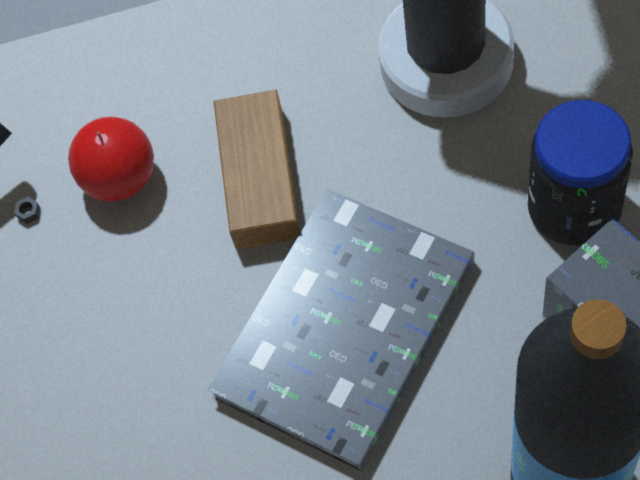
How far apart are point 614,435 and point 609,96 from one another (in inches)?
17.80

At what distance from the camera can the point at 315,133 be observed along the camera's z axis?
1191mm

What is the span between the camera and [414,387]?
1.076 meters

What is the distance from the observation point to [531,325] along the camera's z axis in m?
1.088

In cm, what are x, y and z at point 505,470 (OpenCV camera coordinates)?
(14.3, 17.8, 103.8)

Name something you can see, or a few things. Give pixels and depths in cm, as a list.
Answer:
- nut (24,205): 118.5 cm
- bottle (578,397): 78.5 cm

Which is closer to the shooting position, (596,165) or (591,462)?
(591,462)

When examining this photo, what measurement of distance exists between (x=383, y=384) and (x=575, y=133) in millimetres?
246

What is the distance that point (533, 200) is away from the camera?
109.0cm

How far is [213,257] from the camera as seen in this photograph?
1147mm

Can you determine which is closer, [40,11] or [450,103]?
[450,103]

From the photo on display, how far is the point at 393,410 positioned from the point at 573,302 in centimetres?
16.8

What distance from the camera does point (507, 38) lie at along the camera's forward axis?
1.171 metres

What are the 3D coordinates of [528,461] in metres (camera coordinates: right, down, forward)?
(0.140, 0.148, 0.900)

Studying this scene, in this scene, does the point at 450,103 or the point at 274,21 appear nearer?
the point at 450,103

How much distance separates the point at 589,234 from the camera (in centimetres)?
109.2

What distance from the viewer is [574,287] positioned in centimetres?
101.5

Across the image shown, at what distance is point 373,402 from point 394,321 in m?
0.070
